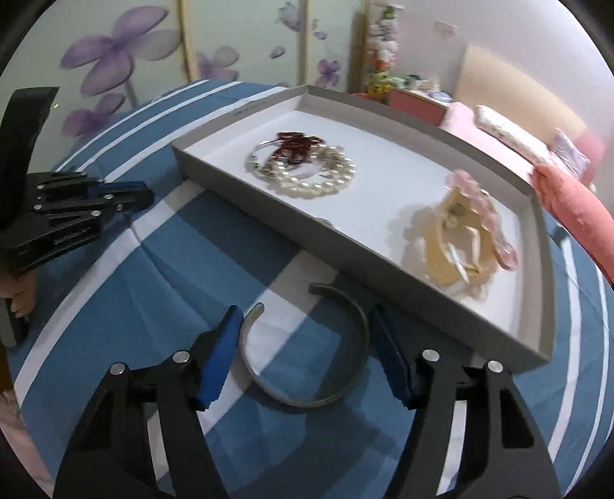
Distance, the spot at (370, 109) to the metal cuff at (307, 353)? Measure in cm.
27.1 centimeters
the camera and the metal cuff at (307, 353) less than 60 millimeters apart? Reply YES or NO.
NO
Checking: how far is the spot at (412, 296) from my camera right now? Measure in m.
0.112 meters
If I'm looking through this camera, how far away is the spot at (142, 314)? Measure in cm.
11.9 centimeters
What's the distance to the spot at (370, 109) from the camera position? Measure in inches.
9.7 inches
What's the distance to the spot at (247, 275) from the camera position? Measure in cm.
13.9 centimeters
